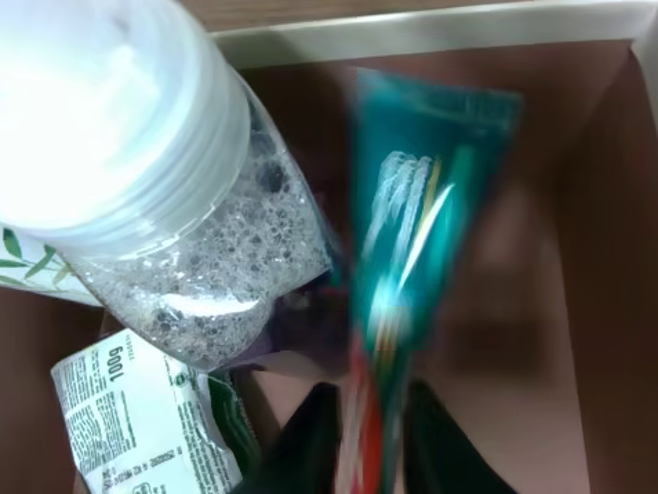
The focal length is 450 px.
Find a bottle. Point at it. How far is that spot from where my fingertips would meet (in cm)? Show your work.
Where the fingertips would meet: at (356, 405), depth ≈ 9.5 cm
Bottle: at (106, 140), depth ≈ 5.6 cm
Ahead = object depth - fingertip depth = 5.6 - 9.5 = -3.9 cm
Right of the fingertips ≈ -3.1 cm
Down from the fingertips ≈ -4.7 cm
Total distance = √(ahead² + right² + down²) = √((-3.9)² + (-3.1)² + (-4.7)²) = 6.8 cm
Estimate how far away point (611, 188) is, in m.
0.121
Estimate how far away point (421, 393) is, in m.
0.084
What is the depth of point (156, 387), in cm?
14.2
